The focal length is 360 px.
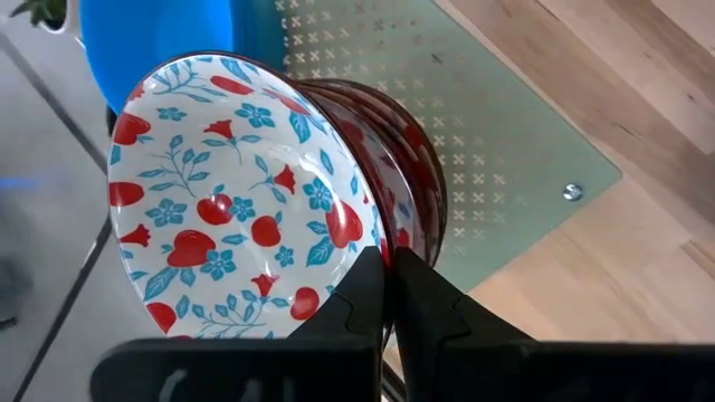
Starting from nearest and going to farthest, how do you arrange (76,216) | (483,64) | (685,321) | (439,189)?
(439,189)
(483,64)
(685,321)
(76,216)

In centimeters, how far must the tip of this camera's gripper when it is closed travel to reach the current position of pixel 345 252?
5.3

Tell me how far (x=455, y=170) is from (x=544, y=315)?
218 millimetres

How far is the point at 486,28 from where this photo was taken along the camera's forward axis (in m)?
0.318

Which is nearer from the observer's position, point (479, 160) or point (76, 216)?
point (479, 160)

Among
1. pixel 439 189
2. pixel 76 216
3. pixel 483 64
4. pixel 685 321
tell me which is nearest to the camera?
pixel 439 189

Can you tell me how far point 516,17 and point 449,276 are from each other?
23.1 centimetres

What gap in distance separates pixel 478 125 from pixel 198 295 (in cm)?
17.4

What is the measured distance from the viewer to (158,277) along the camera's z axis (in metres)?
0.158

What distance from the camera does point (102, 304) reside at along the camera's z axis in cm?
249.0

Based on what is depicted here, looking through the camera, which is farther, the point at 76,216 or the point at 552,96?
the point at 76,216

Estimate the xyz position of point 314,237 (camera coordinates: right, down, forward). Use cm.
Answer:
(-2.1, 1.5, 16.7)

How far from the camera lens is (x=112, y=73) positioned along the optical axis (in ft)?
0.829

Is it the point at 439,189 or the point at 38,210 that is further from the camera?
the point at 38,210

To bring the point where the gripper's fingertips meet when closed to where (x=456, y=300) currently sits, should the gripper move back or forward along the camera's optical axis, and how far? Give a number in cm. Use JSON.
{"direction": "back", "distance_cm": 3.7}

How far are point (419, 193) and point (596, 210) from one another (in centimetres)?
24.9

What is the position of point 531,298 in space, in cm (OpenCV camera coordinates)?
(16.8, 9.3, 35.4)

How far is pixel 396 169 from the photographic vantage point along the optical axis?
133 mm

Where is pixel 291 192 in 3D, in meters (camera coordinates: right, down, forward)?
(-0.032, -0.005, 0.168)

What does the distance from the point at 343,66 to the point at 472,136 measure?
3.83 inches

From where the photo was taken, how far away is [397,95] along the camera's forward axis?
0.757ft

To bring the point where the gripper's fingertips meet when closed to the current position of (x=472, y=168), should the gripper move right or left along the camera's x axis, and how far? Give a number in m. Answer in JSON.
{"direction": "right", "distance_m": 0.058}

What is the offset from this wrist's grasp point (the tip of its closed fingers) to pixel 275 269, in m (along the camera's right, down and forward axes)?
(-0.050, 0.012, 0.061)

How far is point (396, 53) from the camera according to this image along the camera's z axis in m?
0.224

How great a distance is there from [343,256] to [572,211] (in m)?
0.133

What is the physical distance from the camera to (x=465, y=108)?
21.4 cm

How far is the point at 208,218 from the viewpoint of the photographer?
0.558ft
